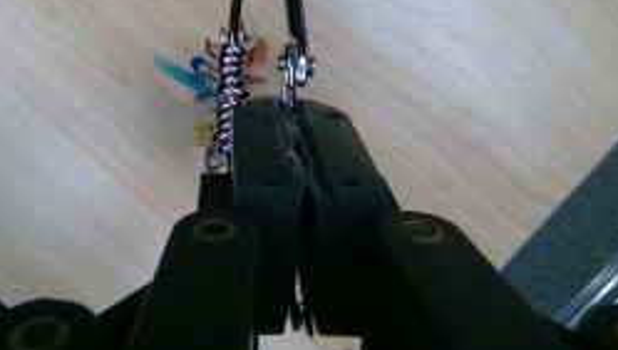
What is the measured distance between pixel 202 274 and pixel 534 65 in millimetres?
295

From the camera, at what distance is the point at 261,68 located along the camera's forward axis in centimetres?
28.2

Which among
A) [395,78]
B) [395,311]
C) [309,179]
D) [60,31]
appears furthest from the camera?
[395,78]

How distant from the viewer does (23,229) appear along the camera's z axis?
271 millimetres

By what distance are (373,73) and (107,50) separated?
14.2 centimetres

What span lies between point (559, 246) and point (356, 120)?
37.88 inches

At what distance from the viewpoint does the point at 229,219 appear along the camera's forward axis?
0.077m

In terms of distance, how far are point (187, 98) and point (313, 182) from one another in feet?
0.664

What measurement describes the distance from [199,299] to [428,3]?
0.268m

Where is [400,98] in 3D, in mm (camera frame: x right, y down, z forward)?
(49, -43, 302)

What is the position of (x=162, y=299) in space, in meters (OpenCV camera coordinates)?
(-0.017, 0.014, 0.061)

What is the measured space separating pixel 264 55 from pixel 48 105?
0.115 metres

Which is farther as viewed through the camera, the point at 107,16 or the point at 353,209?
the point at 107,16

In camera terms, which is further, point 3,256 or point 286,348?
point 286,348

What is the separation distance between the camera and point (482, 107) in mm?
314

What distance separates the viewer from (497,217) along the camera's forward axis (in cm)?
32.9

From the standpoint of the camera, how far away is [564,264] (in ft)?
3.742

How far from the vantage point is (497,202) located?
1.074ft

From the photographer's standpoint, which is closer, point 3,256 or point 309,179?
point 309,179

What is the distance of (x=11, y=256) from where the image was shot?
272mm

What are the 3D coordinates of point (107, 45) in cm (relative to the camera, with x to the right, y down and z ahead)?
(-10.3, -6.6, 26.2)

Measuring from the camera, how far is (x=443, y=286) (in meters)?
0.065

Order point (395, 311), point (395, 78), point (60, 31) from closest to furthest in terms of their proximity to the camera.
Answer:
point (395, 311) < point (60, 31) < point (395, 78)
